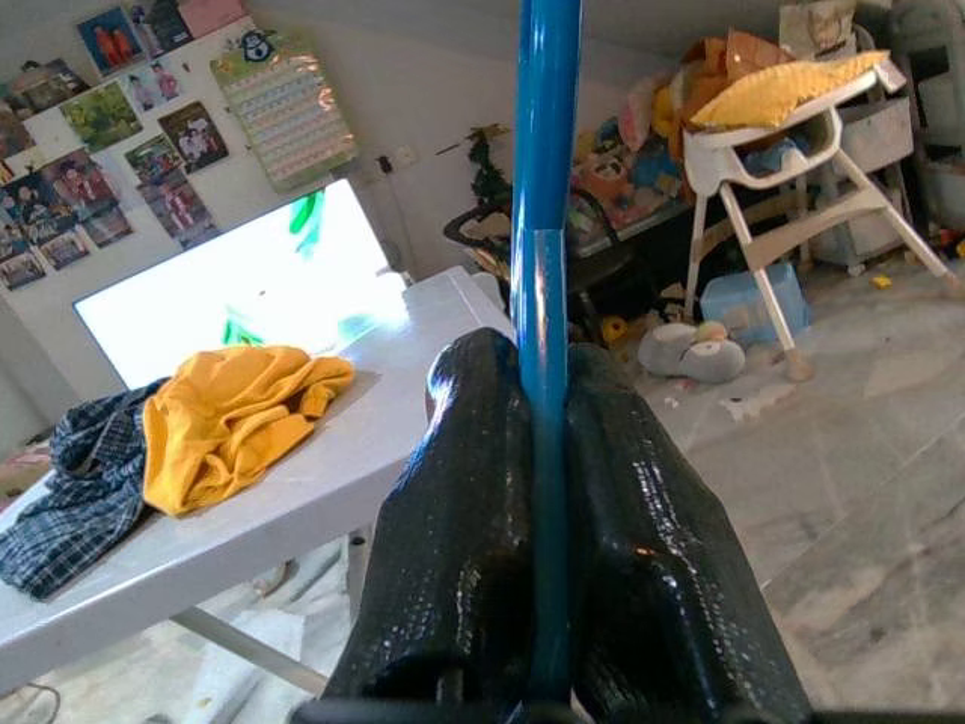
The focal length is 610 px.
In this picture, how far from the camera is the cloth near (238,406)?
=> Approx. 62.0 cm
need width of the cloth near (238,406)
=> Approx. 20.8 cm
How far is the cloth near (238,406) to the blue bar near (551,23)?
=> Approx. 60.1 cm
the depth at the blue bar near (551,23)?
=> Approx. 8.6 cm
